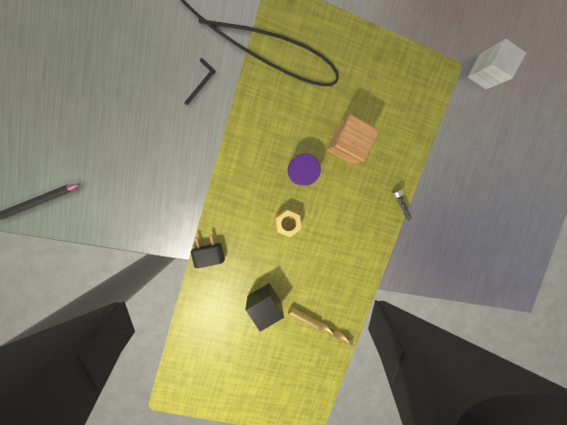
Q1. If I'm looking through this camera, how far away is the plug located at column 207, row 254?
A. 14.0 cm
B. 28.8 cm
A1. B. 28.8 cm

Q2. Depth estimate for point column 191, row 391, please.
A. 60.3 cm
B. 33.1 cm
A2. B. 33.1 cm

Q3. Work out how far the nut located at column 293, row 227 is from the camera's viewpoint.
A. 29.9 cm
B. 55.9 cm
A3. A. 29.9 cm

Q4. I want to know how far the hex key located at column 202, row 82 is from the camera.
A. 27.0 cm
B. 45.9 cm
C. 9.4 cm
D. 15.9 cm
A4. A. 27.0 cm

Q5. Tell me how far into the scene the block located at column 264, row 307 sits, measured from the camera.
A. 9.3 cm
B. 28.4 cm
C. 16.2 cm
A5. B. 28.4 cm

